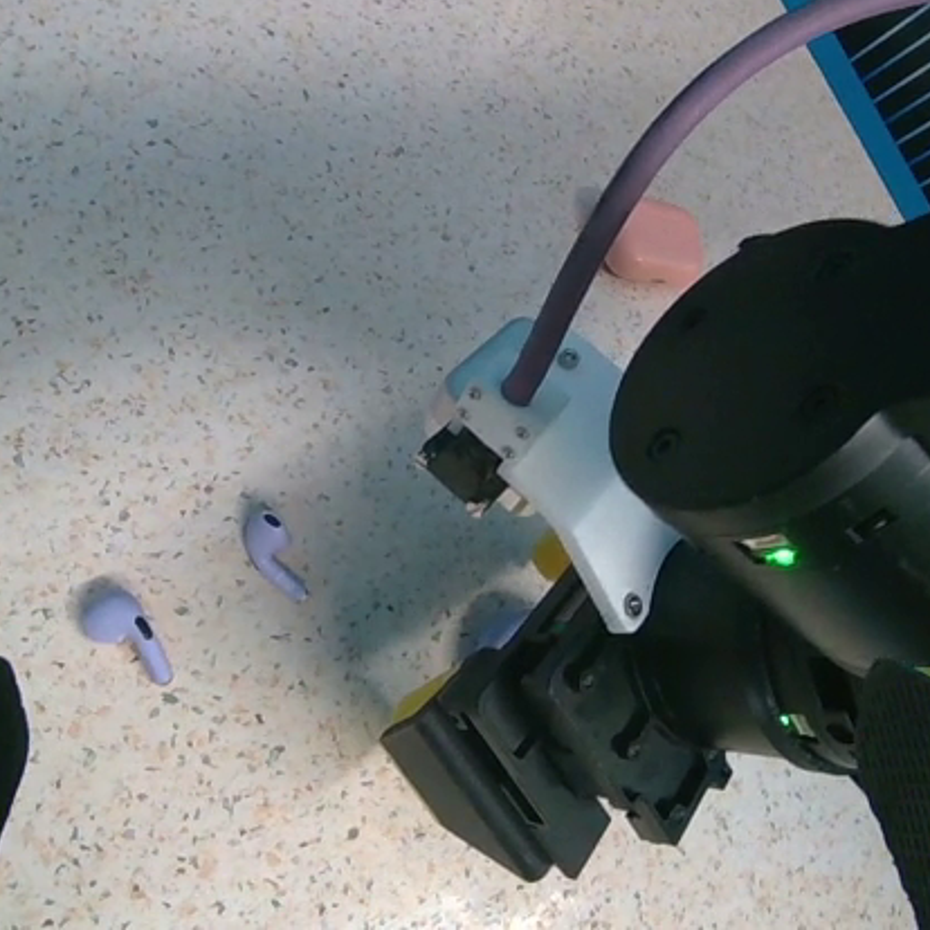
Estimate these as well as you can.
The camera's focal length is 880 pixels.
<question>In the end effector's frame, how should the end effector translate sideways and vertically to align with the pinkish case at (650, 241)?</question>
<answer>Right: 100 mm / down: 56 mm.</answer>
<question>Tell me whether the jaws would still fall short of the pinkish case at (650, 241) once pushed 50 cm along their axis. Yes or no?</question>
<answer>No.</answer>
